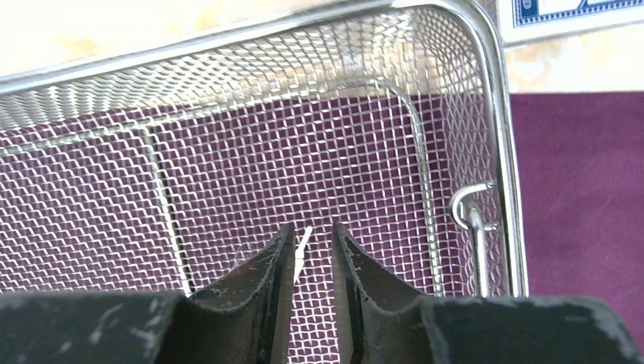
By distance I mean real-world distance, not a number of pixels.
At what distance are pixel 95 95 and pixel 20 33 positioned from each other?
88 millimetres

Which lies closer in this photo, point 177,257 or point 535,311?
point 535,311

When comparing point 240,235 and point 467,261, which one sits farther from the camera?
point 240,235

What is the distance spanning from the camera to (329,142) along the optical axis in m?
0.179

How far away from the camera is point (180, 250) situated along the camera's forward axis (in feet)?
0.661

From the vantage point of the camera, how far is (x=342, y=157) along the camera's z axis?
17.9cm

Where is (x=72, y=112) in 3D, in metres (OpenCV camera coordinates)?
(-0.140, -0.040, 0.181)

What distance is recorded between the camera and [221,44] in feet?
0.380

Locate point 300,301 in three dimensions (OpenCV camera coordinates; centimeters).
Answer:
(-1.3, 7.0, 19.6)

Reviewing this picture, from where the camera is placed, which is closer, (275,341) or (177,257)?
(275,341)

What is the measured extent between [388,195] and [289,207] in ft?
0.183

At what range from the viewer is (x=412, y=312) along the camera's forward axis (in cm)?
4.0

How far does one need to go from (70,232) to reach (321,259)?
165 millimetres

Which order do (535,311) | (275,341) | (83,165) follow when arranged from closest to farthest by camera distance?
(535,311) → (275,341) → (83,165)

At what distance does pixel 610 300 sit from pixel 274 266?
192 mm

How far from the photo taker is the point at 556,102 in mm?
162

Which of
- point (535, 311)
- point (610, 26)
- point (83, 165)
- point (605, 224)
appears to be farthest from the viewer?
point (83, 165)

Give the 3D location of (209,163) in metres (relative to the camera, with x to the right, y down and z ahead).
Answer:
(-0.065, -0.012, 0.190)

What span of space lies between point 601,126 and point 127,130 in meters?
0.254

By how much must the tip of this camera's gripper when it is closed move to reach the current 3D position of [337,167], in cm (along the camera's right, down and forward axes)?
(1.2, -2.9, 3.0)

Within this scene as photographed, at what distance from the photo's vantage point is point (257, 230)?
0.194 meters

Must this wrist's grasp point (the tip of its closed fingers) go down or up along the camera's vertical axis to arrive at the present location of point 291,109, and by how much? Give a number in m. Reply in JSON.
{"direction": "up", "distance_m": 0.061}

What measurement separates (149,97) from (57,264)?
137mm

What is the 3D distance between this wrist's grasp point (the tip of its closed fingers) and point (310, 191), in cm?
3.9

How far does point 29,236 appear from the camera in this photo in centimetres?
21.4

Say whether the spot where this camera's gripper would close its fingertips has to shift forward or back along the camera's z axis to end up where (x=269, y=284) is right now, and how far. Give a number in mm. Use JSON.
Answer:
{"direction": "back", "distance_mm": 65}

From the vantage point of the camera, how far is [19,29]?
19.1 cm
